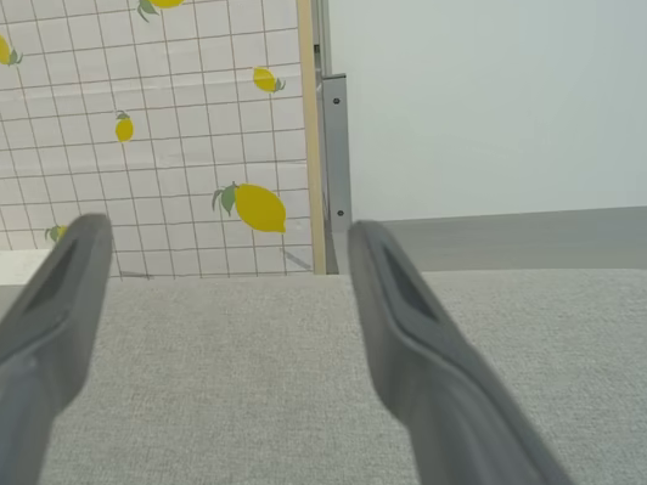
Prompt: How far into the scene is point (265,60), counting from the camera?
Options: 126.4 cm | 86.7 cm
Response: 86.7 cm

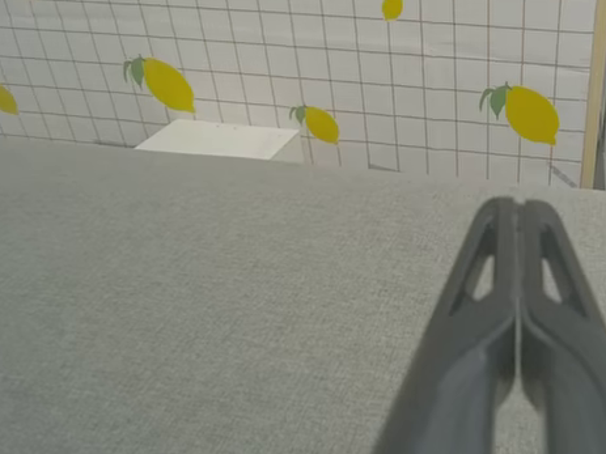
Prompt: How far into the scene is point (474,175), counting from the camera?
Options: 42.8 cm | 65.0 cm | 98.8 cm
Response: 98.8 cm

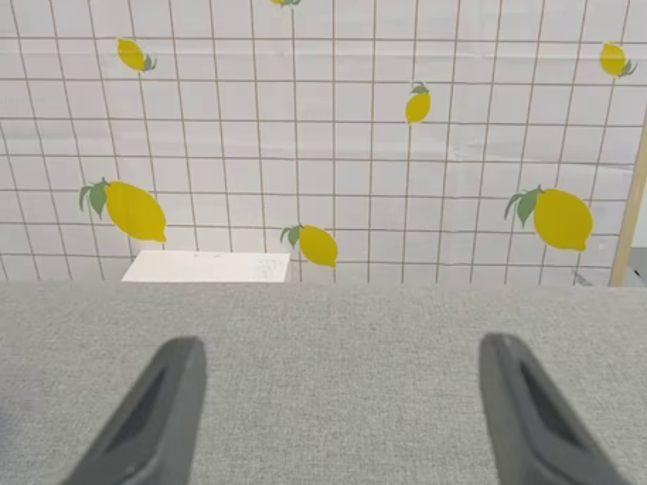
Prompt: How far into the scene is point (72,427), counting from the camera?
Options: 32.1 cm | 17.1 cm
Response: 32.1 cm

